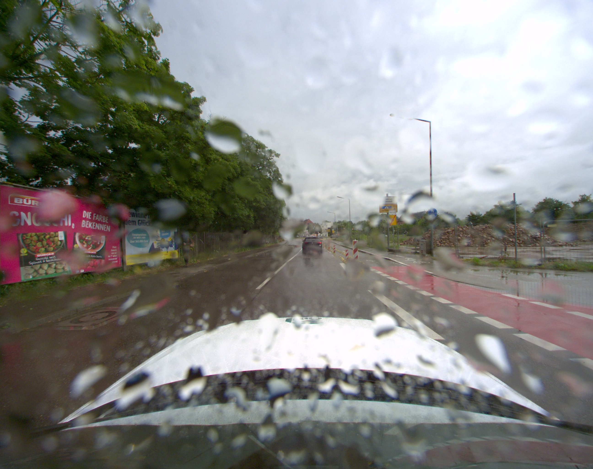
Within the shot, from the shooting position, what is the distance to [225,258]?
1647 centimetres

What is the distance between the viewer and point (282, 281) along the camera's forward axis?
24.6 ft

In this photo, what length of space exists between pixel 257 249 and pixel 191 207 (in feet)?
61.3

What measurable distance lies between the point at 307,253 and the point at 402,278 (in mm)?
11305

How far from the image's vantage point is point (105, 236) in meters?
8.73

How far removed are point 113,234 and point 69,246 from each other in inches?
68.0

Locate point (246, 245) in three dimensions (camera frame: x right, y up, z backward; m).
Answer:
(-6.06, -1.31, -24.65)

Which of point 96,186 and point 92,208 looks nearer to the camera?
point 92,208

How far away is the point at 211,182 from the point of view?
12.8 m

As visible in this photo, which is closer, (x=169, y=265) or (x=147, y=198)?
(x=147, y=198)

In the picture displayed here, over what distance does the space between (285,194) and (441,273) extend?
122 ft

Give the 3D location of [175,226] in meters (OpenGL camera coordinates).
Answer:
(-7.30, 0.38, -12.98)

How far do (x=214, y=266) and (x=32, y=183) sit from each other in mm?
7384

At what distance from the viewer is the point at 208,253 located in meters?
15.6

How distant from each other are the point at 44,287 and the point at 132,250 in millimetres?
3565

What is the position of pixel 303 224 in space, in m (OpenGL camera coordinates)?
(0.28, 0.74, -19.01)

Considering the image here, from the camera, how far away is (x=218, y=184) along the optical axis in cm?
1317

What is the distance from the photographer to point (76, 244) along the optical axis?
24.9 ft

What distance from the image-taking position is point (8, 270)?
584cm

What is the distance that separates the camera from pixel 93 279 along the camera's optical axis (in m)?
7.83

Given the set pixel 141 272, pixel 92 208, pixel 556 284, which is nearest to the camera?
pixel 556 284

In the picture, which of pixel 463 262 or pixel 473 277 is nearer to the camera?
pixel 473 277

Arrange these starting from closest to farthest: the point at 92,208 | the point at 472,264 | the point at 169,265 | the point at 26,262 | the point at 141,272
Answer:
the point at 26,262 → the point at 92,208 → the point at 141,272 → the point at 472,264 → the point at 169,265
